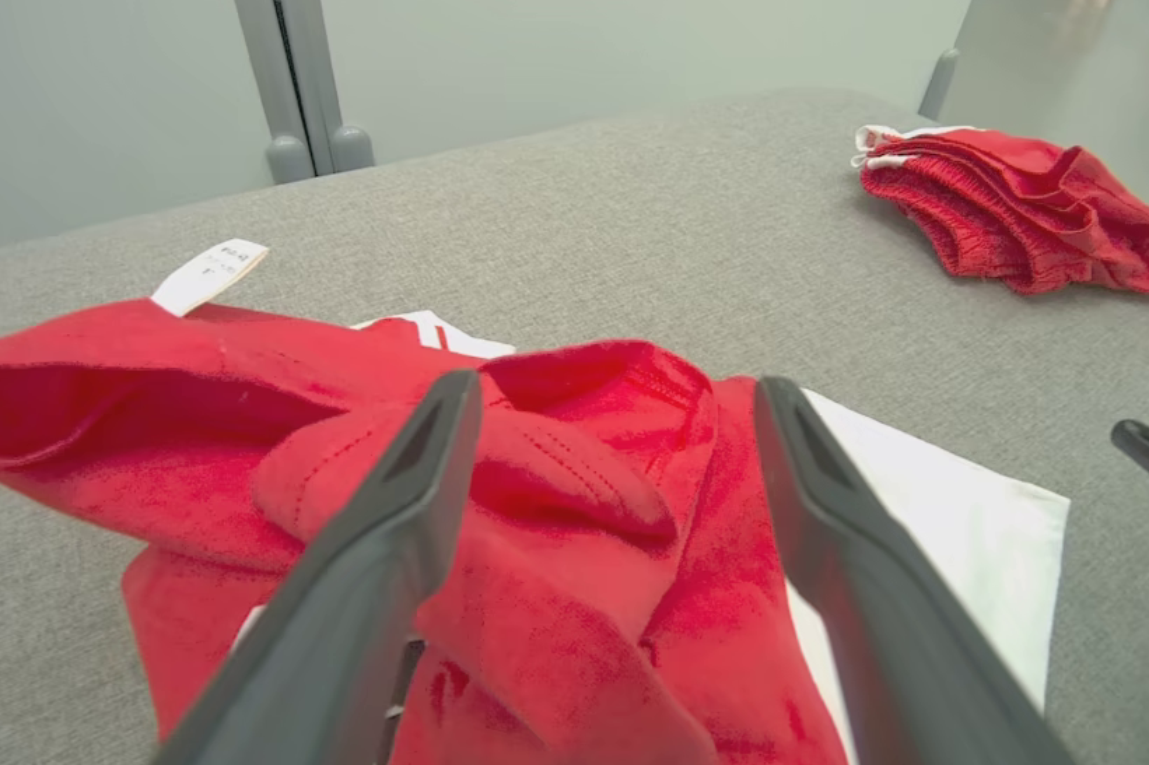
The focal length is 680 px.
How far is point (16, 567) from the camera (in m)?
0.210
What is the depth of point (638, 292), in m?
0.334
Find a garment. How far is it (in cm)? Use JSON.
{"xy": [1034, 223], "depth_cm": 34.2}
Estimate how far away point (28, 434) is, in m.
0.130
